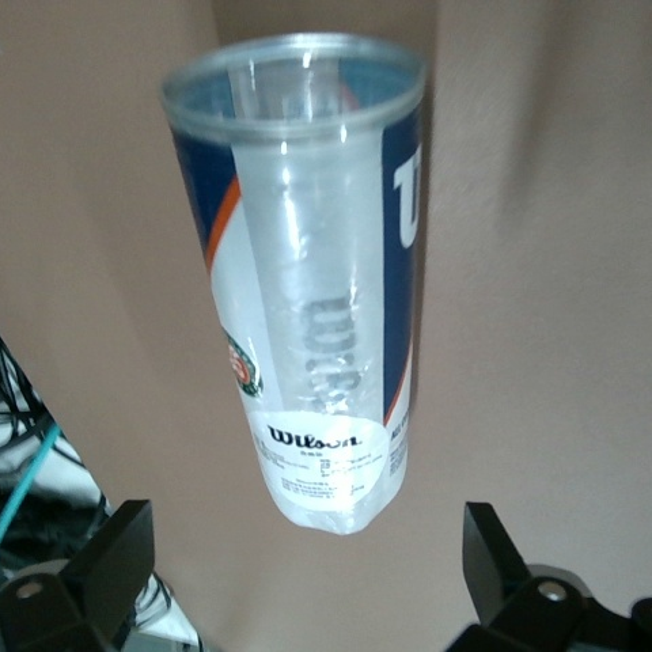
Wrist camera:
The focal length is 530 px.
What's the distance between the gripper's fingertips and the can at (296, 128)? Tell me briefly.
Distance from the fingertips to the can: 117 mm.
